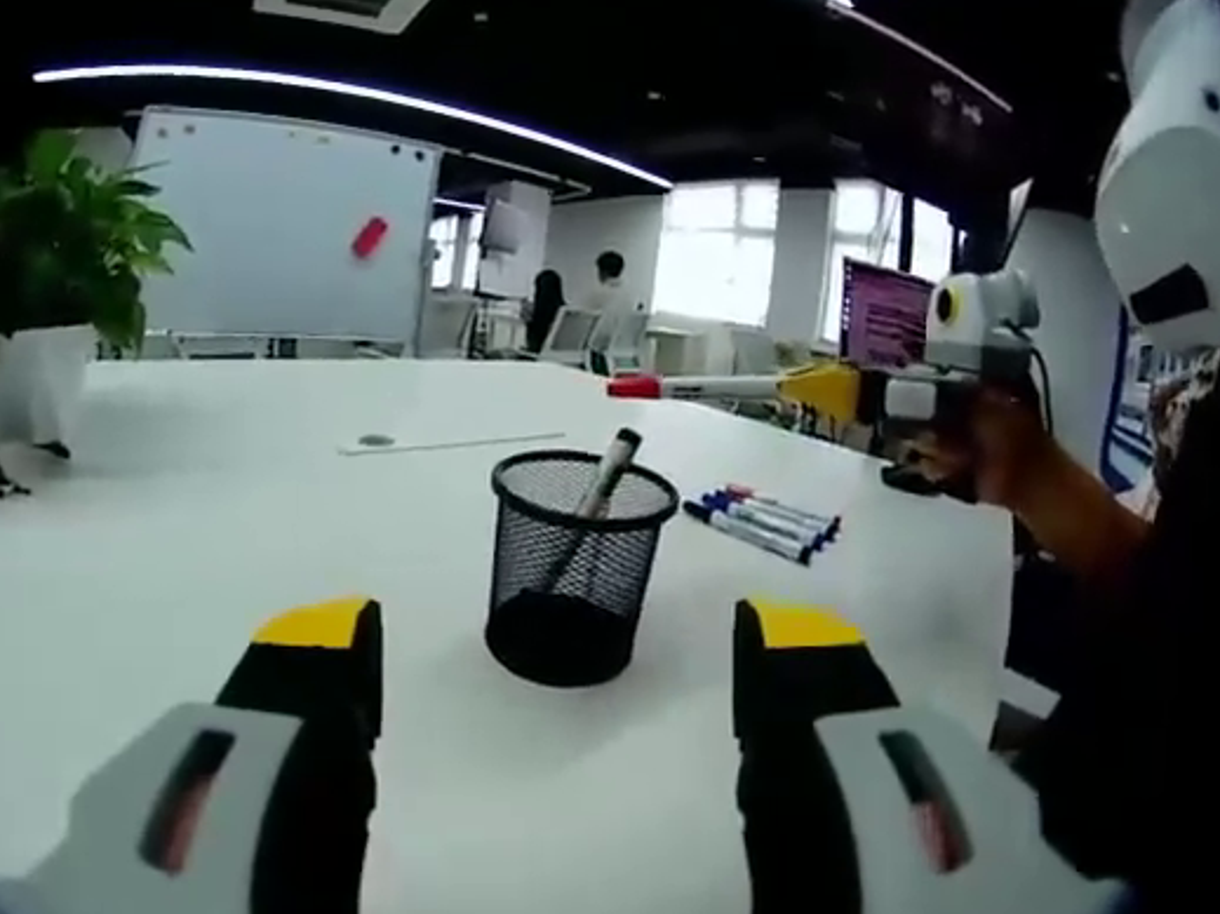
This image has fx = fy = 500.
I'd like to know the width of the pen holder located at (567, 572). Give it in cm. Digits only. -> 7.3
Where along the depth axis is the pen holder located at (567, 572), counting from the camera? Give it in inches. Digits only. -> 8.2
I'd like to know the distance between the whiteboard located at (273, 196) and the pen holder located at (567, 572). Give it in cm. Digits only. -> 134.9
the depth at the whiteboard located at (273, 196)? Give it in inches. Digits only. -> 45.3
